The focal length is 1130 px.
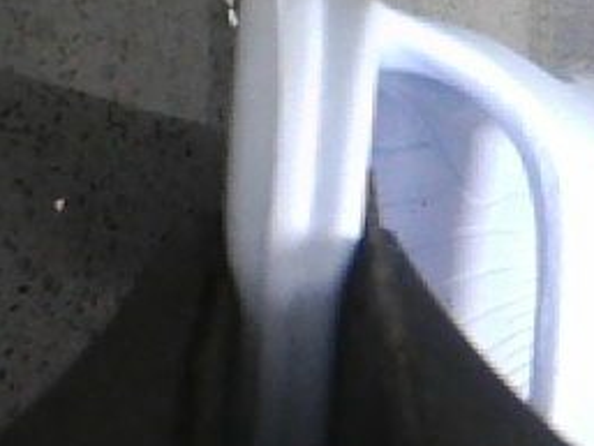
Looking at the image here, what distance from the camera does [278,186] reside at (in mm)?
114

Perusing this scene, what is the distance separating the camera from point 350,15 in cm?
12.2

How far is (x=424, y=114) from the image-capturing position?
0.631 feet

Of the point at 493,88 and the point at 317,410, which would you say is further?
the point at 493,88

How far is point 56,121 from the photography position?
195mm

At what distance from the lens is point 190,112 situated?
233 millimetres

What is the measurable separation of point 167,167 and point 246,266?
11.5 cm

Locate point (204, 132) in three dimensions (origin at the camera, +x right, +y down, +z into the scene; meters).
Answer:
(-0.019, -0.019, 0.238)

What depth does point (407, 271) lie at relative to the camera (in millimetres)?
110

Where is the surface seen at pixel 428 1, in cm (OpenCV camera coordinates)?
(4.2, -7.1, 35.7)

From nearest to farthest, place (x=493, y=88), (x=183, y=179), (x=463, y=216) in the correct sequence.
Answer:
(x=493, y=88) < (x=463, y=216) < (x=183, y=179)

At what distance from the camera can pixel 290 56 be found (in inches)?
4.64

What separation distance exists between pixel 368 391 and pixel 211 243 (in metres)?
0.029

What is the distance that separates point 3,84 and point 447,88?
7.3 cm

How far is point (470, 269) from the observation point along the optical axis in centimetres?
20.1

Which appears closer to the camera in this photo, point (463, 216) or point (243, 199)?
point (243, 199)

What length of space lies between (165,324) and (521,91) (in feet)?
0.271

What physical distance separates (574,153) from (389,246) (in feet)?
0.211

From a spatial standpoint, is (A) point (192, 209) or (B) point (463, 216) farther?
(A) point (192, 209)

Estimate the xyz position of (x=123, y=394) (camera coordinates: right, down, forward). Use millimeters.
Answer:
(-13, 12, 85)

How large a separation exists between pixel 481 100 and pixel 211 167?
0.090 metres

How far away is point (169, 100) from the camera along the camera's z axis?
0.740 feet

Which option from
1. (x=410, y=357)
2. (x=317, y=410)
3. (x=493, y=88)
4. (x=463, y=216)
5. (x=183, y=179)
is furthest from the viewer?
(x=183, y=179)
